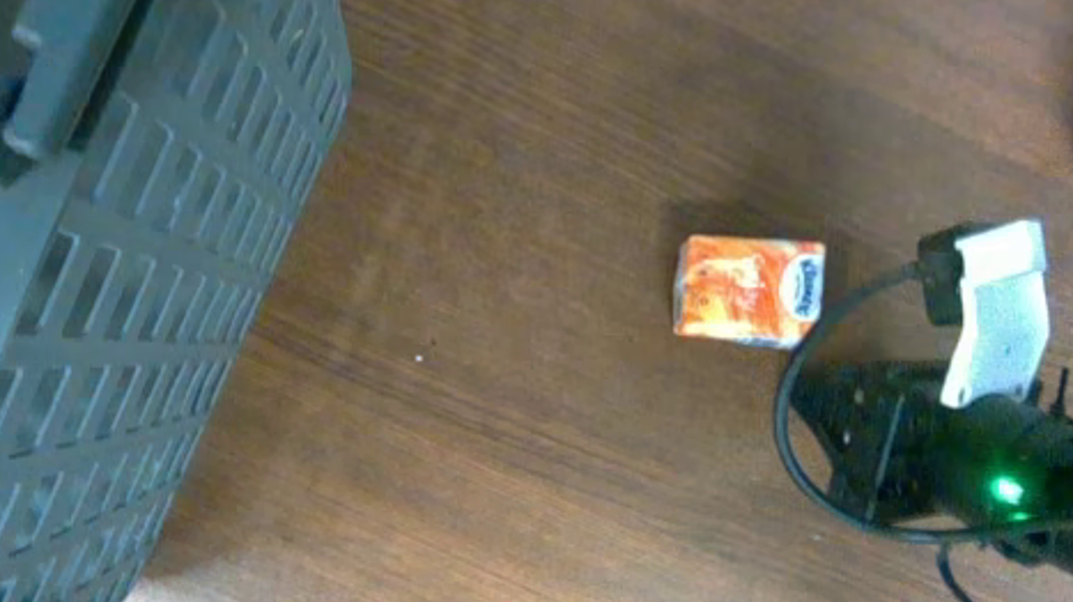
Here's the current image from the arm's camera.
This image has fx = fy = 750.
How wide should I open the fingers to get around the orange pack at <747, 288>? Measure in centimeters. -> 7.6 cm
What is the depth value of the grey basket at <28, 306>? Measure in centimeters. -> 18.3 cm
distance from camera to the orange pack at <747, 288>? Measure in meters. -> 0.396 m
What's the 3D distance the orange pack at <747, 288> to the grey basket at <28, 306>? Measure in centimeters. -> 32.2 cm
